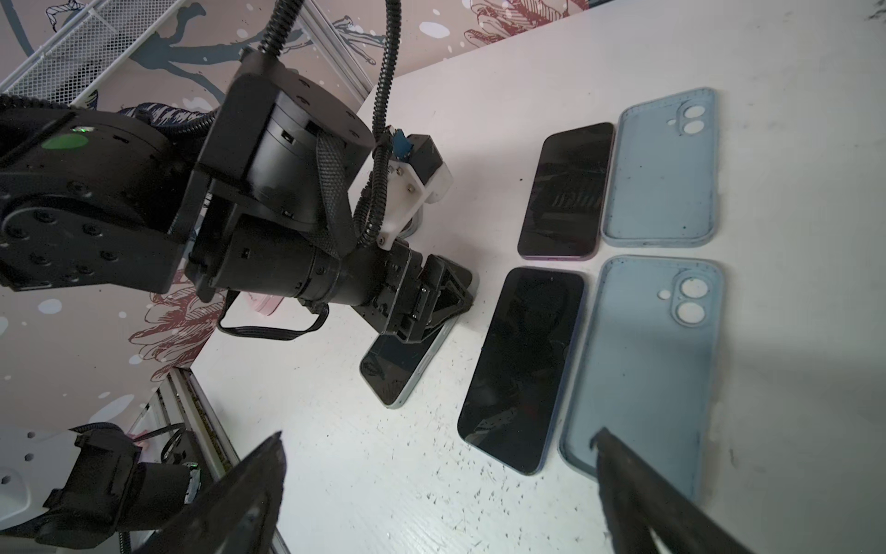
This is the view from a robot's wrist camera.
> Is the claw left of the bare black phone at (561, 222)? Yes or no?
Yes.
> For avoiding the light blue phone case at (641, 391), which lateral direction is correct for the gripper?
left
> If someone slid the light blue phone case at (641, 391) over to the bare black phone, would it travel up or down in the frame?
up
